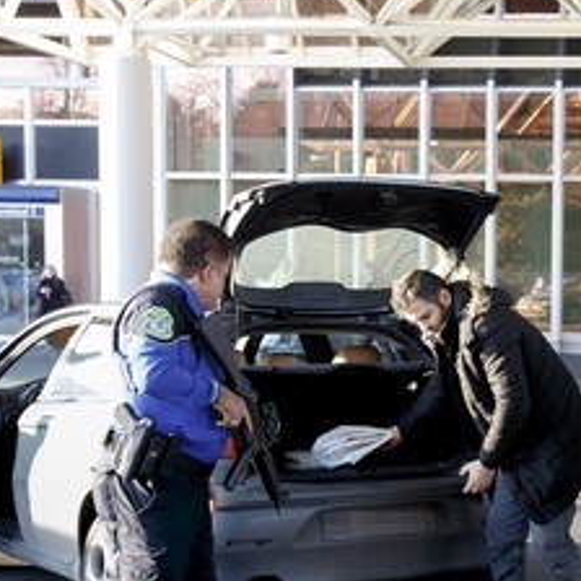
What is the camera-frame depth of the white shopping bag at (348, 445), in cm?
730.9
